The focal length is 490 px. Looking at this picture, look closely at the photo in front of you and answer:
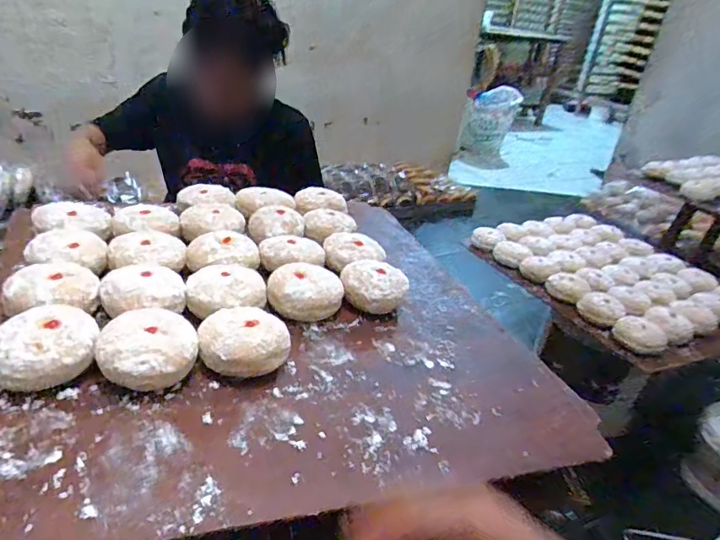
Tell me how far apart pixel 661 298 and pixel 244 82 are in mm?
1021

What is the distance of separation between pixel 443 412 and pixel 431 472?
7.7 centimetres

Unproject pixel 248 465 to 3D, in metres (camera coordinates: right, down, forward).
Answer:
(-0.089, 0.155, 0.380)

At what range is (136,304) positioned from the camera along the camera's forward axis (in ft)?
1.550

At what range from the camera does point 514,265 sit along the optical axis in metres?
1.182

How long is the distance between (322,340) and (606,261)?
3.129 feet

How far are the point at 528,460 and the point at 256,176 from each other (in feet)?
3.244

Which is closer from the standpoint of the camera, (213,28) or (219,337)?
(219,337)

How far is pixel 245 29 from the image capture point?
1.019 m

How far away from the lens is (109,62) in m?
2.004

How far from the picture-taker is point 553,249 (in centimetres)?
126.9

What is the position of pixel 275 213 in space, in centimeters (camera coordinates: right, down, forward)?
(-12.5, -8.4, 70.6)

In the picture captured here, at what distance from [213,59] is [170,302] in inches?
29.26

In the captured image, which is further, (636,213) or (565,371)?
(636,213)

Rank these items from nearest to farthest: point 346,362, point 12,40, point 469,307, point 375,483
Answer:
point 375,483 → point 346,362 → point 469,307 → point 12,40

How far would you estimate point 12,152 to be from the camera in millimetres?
1818

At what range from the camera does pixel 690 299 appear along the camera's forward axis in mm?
1077

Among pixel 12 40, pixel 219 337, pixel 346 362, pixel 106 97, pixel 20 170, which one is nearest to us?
pixel 219 337

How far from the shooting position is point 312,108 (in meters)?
2.494

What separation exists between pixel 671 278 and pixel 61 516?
125.4cm

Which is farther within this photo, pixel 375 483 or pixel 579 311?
pixel 579 311

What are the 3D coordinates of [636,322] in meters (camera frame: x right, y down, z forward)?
(0.539, 0.103, 1.000)

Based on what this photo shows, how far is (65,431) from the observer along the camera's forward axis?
14.52 inches
